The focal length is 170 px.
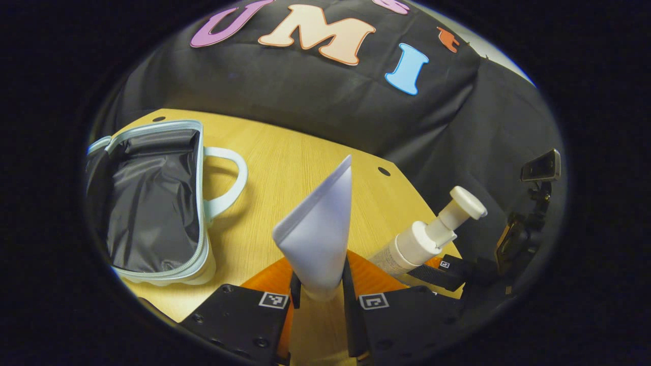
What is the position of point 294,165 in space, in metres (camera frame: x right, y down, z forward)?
(-0.071, -0.055, 0.367)

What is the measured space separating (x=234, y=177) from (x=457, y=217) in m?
0.304

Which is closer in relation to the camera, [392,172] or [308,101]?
[308,101]

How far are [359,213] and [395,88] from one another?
1.712ft

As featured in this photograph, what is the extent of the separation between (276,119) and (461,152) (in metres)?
0.779

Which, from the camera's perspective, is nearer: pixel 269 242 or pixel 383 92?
pixel 269 242

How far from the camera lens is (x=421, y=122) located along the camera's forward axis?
0.562 meters

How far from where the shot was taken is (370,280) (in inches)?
3.33

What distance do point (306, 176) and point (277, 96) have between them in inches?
13.31

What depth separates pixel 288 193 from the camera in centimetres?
28.3

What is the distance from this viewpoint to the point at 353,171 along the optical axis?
463 mm

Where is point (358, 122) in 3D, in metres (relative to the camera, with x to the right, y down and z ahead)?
(0.120, -0.267, 0.545)

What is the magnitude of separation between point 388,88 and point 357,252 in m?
0.588

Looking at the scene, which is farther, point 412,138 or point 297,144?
point 412,138

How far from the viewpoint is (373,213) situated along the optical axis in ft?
1.112

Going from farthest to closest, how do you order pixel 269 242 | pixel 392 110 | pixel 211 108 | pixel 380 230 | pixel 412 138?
pixel 412 138 > pixel 392 110 > pixel 211 108 > pixel 380 230 > pixel 269 242

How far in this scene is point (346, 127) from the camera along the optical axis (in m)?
0.556

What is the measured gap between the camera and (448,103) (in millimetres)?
504

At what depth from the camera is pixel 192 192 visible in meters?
0.153

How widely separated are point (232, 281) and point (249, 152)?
30.2cm

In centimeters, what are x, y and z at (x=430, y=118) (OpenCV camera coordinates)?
(46.8, -34.3, 55.6)

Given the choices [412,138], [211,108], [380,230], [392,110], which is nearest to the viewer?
[380,230]

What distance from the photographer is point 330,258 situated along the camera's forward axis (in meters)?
0.078
